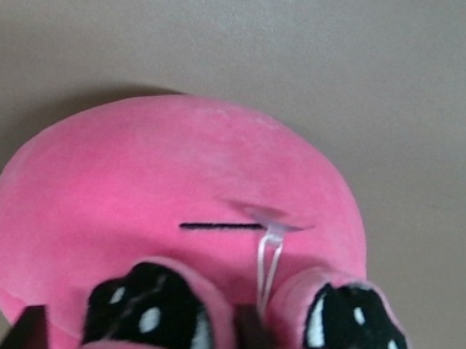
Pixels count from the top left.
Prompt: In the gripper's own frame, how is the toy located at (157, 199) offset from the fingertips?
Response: 0.6 centimetres to the right; 4.1 centimetres up; 1.3 centimetres forward

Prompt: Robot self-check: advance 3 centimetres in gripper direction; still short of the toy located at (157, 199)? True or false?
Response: False

